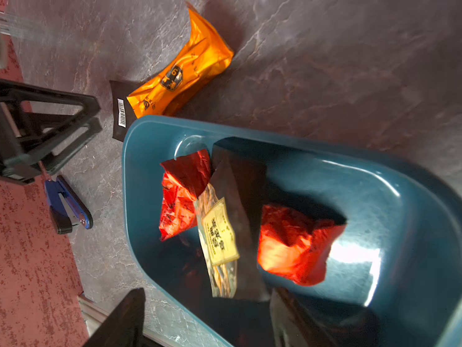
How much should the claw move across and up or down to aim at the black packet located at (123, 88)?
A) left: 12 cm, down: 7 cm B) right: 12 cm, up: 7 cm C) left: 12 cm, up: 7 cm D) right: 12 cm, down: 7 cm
C

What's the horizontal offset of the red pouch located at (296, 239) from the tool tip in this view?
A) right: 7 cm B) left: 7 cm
A

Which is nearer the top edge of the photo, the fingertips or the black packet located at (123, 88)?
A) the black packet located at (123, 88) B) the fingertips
A

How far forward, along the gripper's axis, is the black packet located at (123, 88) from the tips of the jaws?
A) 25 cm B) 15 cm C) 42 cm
A

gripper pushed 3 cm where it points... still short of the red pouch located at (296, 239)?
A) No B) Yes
B

